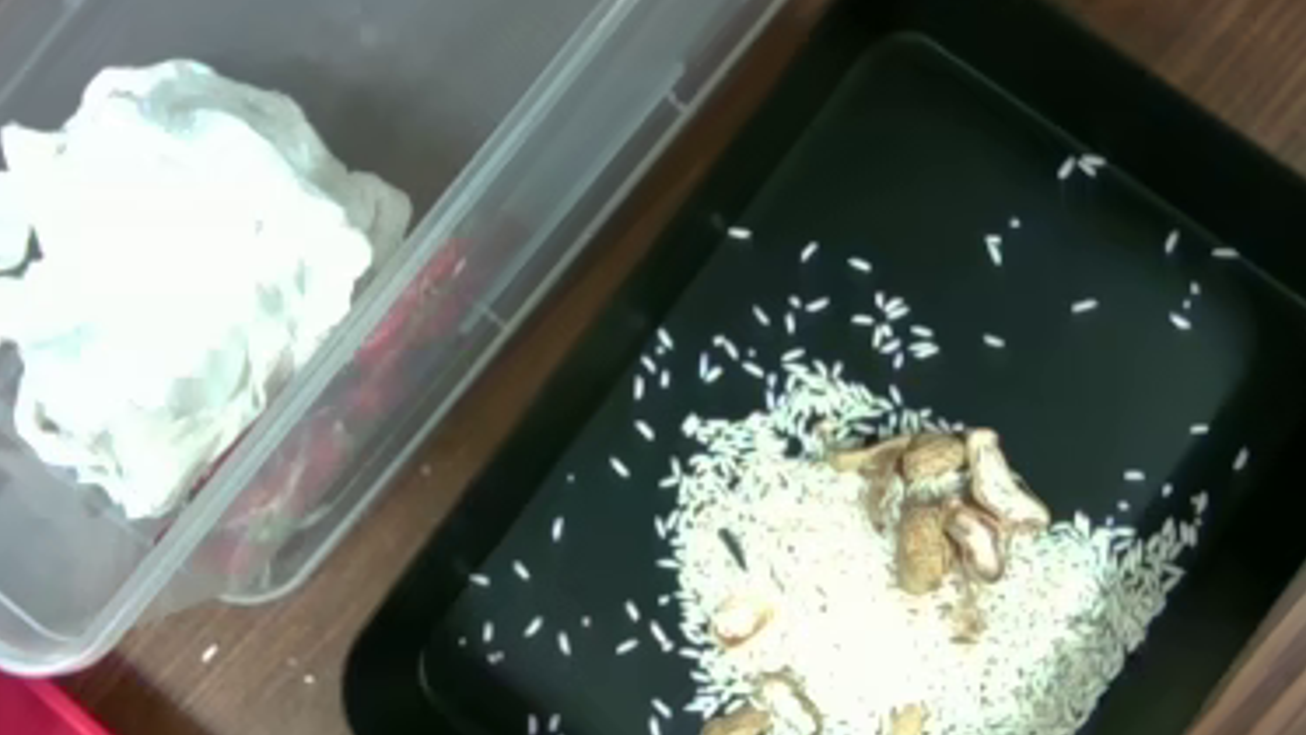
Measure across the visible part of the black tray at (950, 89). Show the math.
Real size ≈ 19.5 cm
Opposite edges: (613, 306), (1181, 728)
Size in pixels = √((1181 − 613)² + (728 − 306)²) = 708 px
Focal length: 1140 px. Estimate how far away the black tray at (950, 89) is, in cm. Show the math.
Distance = focal length × real size ÷ size in pixels = 1140 × 19.5 ÷ 708 = 31.4 cm
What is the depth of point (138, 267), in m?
0.310
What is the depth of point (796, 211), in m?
0.338
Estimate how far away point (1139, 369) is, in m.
0.329
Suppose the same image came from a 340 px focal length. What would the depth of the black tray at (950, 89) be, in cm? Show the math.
Distance = focal length × real size ÷ size in pixels = 340 × 19.5 ÷ 708 = 9.4 cm
